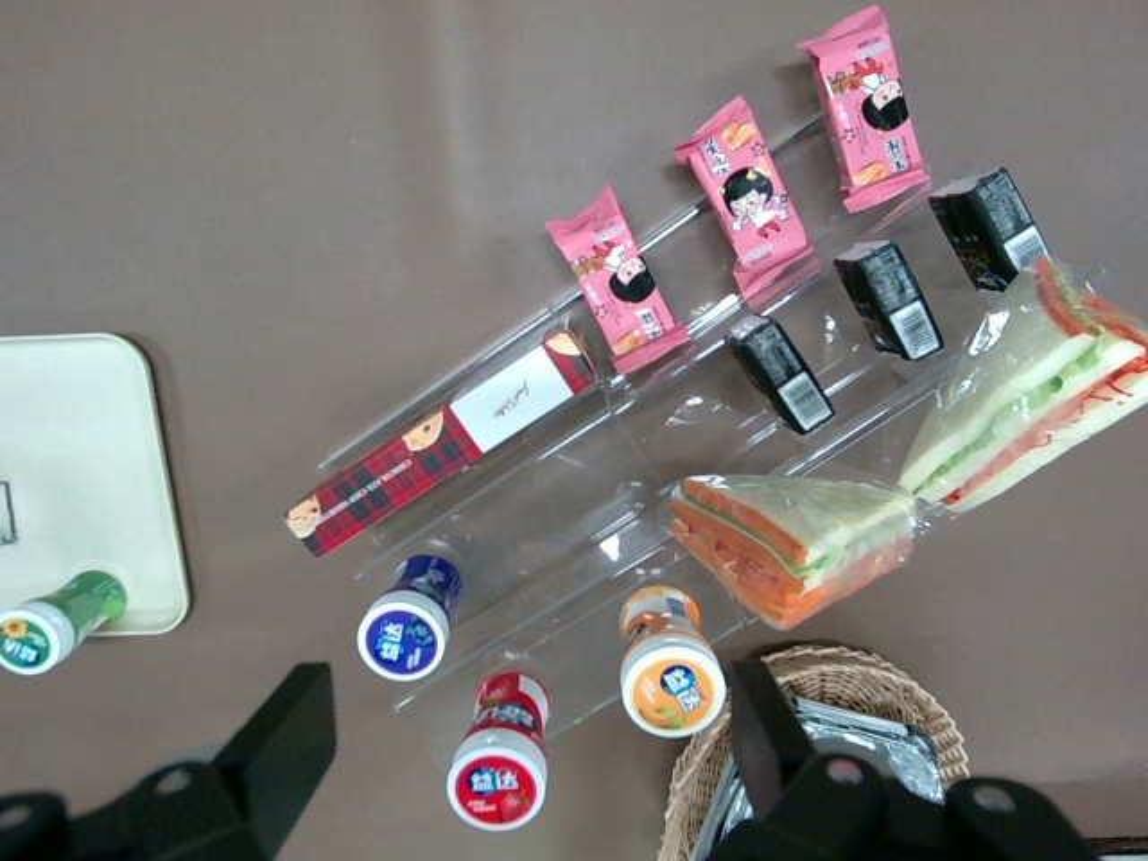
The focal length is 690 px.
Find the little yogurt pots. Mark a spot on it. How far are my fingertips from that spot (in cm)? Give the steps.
Where the fingertips would meet: at (538, 669), depth ≈ 15.5 cm
Little yogurt pots: at (539, 693), depth ≈ 45.4 cm
Forward = object depth - fingertip depth = 45.4 - 15.5 = 29.9 cm
Right of the fingertips ≈ -1.8 cm
Down from the fingertips ≈ 11.9 cm
Total distance = sqrt(forward^2 + right^2 + down^2) = sqrt(29.9^2 + (-1.8)^2 + 11.9^2) = 32.2 cm
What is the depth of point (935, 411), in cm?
39.7
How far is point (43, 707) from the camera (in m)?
0.642
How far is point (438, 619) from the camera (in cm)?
44.1
